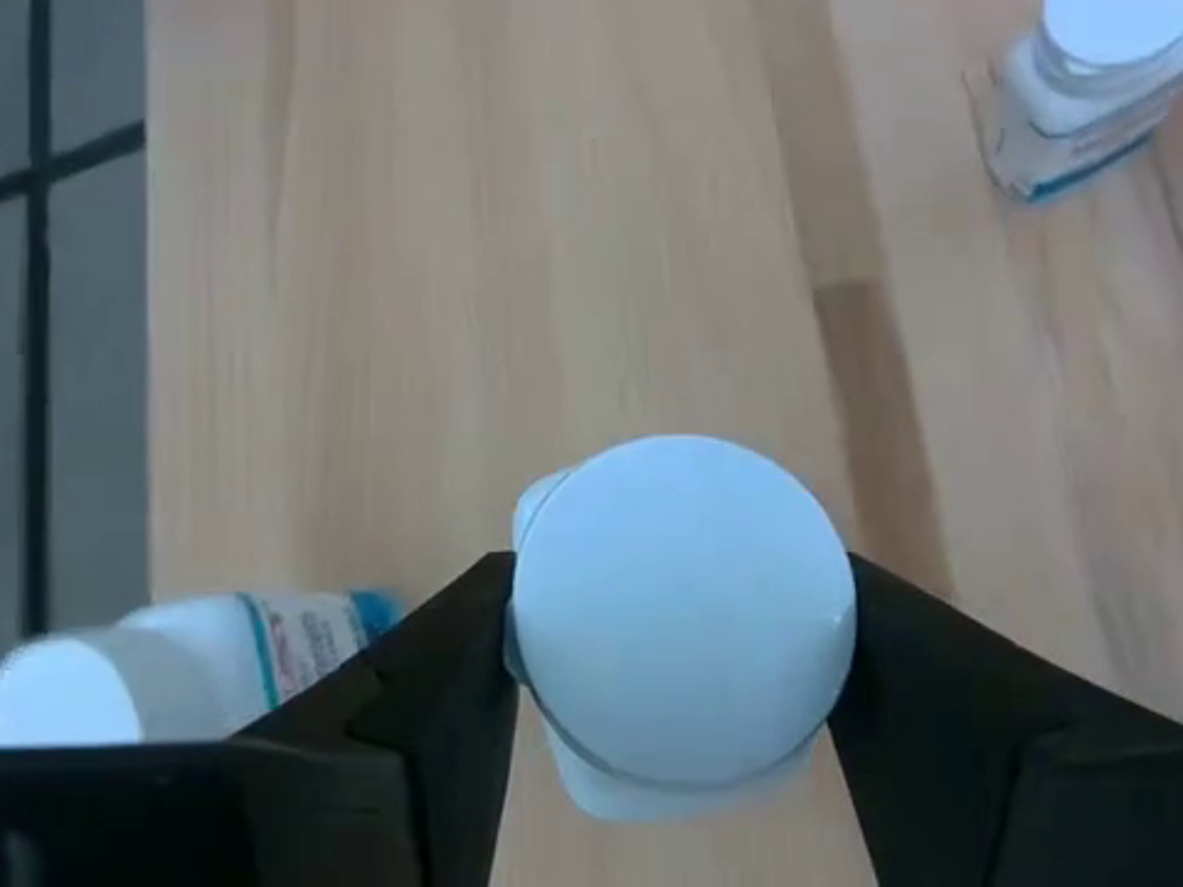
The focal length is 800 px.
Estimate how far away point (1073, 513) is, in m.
0.283
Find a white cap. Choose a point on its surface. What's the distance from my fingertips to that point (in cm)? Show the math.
Where the fingertips would meet: at (658, 592), depth ≈ 11.0 cm
White cap: at (683, 592), depth ≈ 9.0 cm
Forward = object depth - fingertip depth = 9.0 - 11.0 = -2.0 cm
Right of the fingertips ≈ 0.1 cm
Down from the fingertips ≈ -0.3 cm
Total distance = sqrt(forward^2 + right^2 + down^2) = sqrt((-2.0)^2 + 0.1^2 + (-0.3)^2) = 2.0 cm
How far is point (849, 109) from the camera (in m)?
0.334
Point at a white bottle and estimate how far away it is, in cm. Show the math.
Location: (1100, 70)
Edge pixels: (1004, 101), (1174, 101)
Apparent size = 1174 - 1004 = 170 px
Actual size ≈ 5.2 cm
Depth = focal length * actual size / apparent size = 800 * 5.2 / 170 = 24.5 cm
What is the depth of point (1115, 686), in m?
0.271
